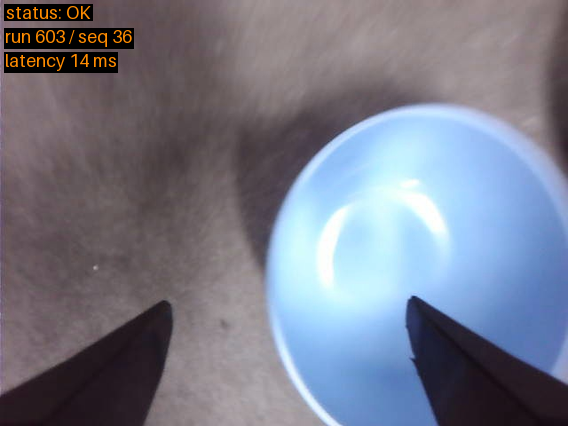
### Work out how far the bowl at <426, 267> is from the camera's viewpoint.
8.3 inches

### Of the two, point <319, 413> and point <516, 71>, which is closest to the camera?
Point <319, 413>

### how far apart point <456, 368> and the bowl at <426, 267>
4.9 inches

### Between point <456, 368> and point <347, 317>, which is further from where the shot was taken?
Point <347, 317>

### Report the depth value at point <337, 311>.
7.9 inches

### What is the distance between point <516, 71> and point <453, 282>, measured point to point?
5.2 inches

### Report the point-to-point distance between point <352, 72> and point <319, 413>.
6.5 inches

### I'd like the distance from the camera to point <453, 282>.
8.2 inches

